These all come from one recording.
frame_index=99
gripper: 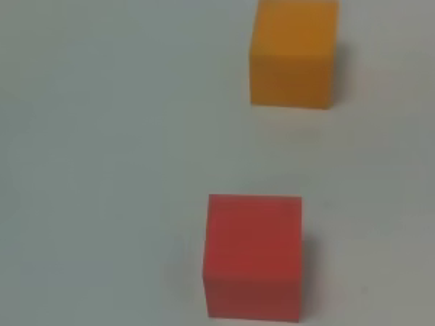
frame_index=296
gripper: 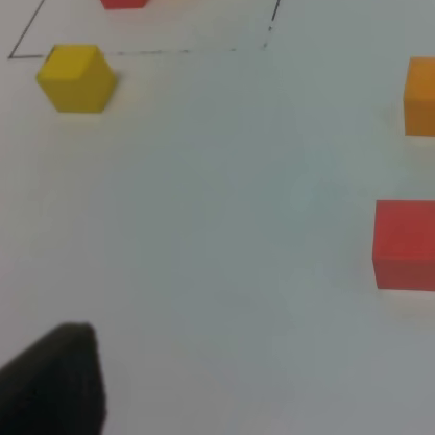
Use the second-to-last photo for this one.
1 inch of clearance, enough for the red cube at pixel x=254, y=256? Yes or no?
no
